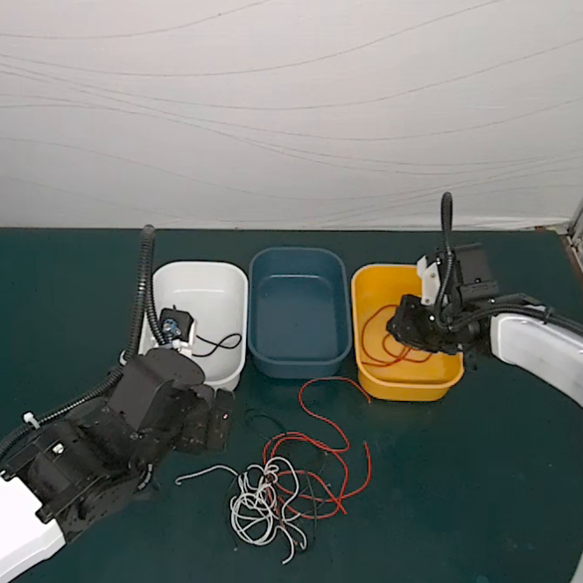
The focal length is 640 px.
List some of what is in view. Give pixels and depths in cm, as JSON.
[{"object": "blue plastic bin", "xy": [301, 301], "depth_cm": 112.8}]
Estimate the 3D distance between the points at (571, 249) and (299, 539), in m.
0.778
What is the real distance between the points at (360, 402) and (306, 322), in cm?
16.8
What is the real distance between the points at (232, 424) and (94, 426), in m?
0.172
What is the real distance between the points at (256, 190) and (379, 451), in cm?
51.0
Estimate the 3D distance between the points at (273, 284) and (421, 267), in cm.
28.2
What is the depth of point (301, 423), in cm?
98.4
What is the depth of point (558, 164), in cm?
116.1
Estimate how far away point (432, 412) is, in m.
0.990
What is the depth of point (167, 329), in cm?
62.3
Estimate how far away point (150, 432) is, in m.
0.542
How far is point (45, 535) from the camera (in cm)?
46.9
